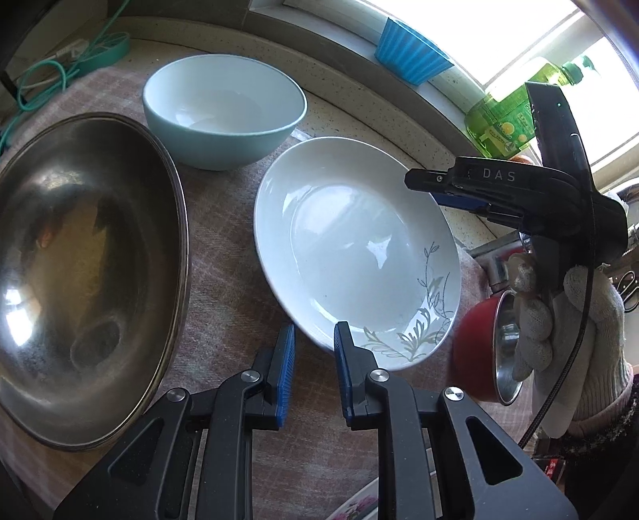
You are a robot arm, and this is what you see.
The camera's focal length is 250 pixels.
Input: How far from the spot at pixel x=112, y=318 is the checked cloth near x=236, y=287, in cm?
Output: 7.8 cm
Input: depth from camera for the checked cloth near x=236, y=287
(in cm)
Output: 14.4 cm
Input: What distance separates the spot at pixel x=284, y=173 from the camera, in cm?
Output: 15.6 cm
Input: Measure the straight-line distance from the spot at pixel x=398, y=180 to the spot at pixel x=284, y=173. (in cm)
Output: 11.0 cm
